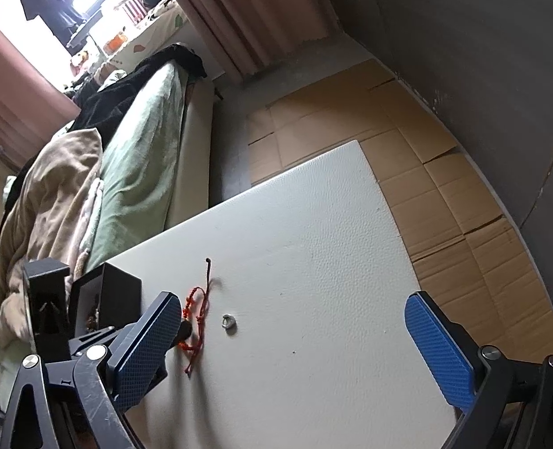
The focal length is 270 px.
What is the range offset of the surface at (187, 35) behind the surface at (147, 404)? Answer in a sentence. The surface at (187, 35) sits 983 mm further back.
Seen from the camera, which is farther off, the surface at (229, 147) or the surface at (163, 118)? Answer in a sentence. The surface at (229, 147) is more distant.
I need the actual distance from the surface at (137, 313) to the surface at (187, 35), not the on-screen one. Answer in a sentence. I'd say 1519 mm.
